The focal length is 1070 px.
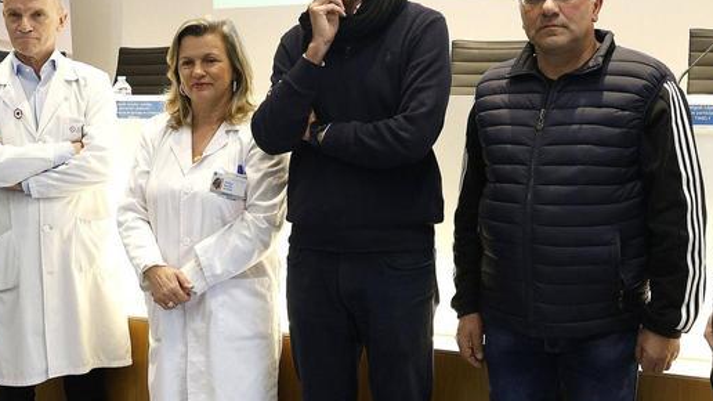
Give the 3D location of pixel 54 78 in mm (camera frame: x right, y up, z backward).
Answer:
(-850, 345, -2955)

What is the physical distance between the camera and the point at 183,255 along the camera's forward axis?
2674 millimetres

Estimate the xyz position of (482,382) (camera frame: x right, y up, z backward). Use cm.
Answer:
(31, -45, -270)

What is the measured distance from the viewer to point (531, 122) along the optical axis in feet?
7.72

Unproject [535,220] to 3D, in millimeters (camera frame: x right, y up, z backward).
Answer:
(377, -44, -2321)

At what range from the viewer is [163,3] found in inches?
246

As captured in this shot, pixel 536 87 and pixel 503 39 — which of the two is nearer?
pixel 536 87

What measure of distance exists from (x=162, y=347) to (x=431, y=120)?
0.93 meters

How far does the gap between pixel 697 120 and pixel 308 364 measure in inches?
46.3

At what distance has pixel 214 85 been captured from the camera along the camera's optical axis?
2681 mm

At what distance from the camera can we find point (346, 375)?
2.58 meters

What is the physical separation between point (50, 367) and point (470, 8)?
131 inches

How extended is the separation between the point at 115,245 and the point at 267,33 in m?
2.99

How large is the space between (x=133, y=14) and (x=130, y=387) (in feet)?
12.1

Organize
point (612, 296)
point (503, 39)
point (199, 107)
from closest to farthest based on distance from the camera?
point (612, 296) < point (199, 107) < point (503, 39)

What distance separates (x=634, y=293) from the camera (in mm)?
2313

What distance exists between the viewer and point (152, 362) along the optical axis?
9.02ft

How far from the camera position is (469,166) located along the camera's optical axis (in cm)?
253

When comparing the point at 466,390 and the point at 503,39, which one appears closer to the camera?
the point at 466,390

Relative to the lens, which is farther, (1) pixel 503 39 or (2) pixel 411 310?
(1) pixel 503 39

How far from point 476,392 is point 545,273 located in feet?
1.71

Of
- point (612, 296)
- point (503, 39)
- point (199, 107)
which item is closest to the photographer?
point (612, 296)

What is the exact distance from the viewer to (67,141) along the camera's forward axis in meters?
2.91
